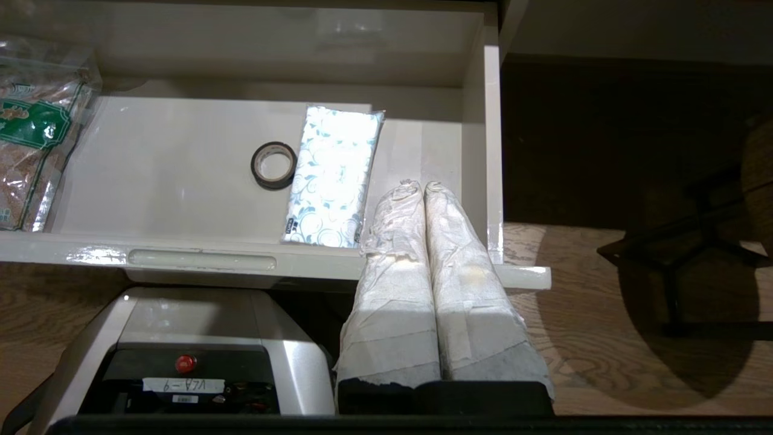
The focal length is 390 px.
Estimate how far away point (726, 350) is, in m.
0.843
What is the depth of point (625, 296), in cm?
87.2
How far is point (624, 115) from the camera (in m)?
0.985
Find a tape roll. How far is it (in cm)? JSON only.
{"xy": [272, 148], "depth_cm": 55.1}
